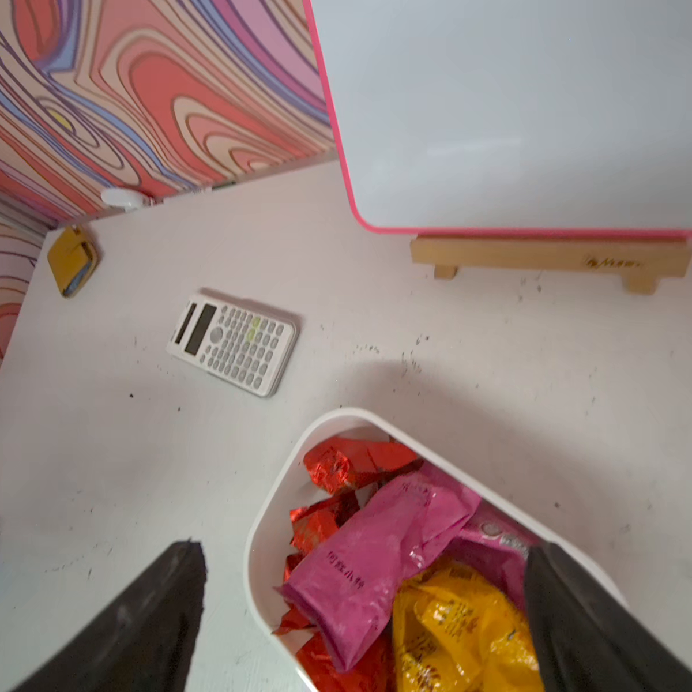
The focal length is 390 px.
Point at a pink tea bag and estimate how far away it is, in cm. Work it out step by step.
Location: (342, 585)
Endpoints: (317, 625), (442, 471)
Size in the image = √((442 − 317)² + (625 − 471)²) = 198 px
Real size ≈ 11.8 cm
Distance from the camera = focal length × real size ÷ size in the image = 390 × 11.8 ÷ 198 = 23.2 cm
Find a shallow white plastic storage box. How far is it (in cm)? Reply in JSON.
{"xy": [296, 496], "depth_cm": 32.7}
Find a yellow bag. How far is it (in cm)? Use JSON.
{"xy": [461, 630], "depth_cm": 21.5}
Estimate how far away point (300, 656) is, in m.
0.254
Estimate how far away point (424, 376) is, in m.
0.361
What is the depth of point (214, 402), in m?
0.438
